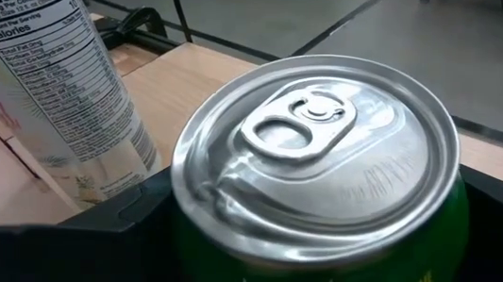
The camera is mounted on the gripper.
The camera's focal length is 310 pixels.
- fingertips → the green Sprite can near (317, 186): 5.1 cm.
